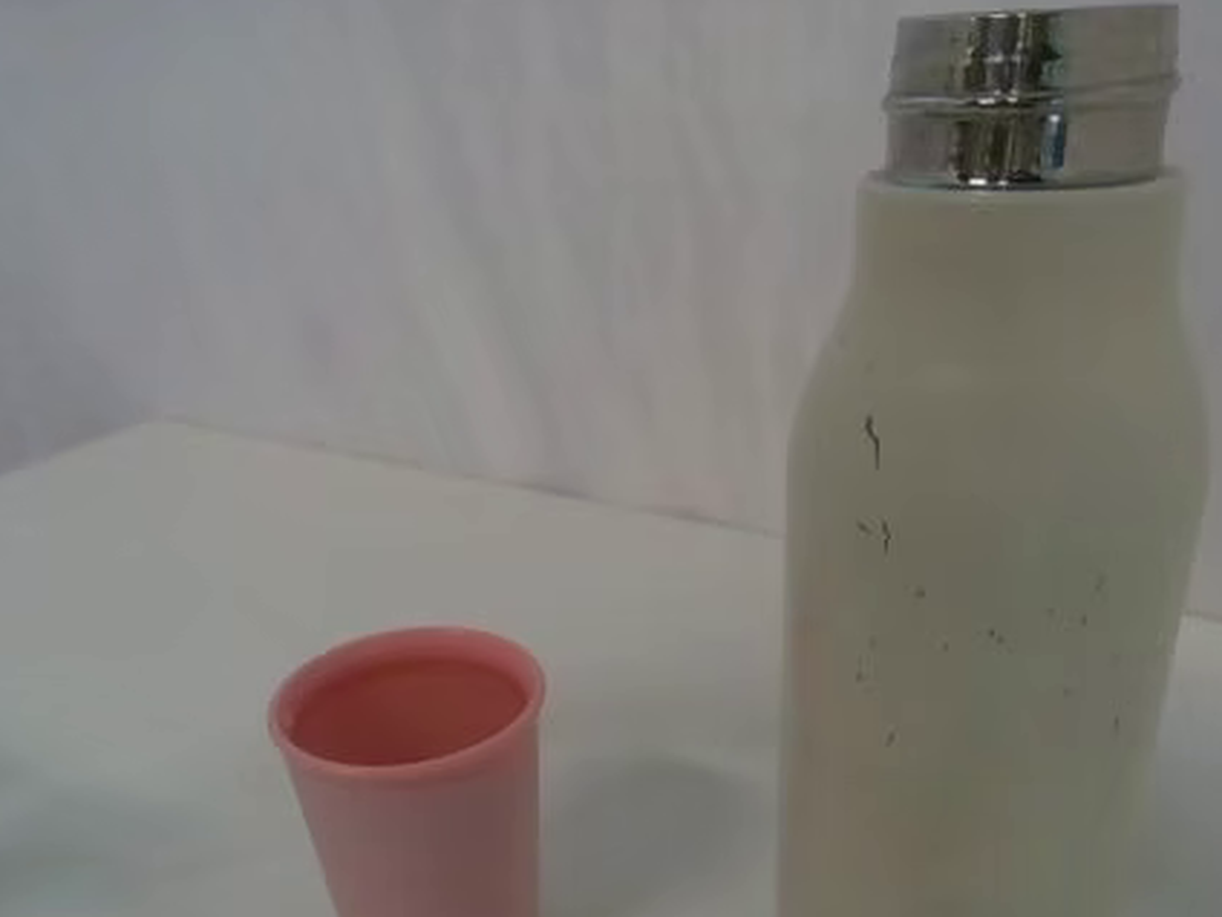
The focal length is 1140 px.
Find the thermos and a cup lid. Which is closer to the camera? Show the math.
Thermos: at (989, 638), depth ≈ 18.1 cm
Cup lid: at (419, 811), depth ≈ 25.7 cm
Comparison: 18.1 < 25.7
Closer to the camera: thermos
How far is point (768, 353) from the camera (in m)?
0.507
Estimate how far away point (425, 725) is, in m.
0.313
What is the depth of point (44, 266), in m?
0.754
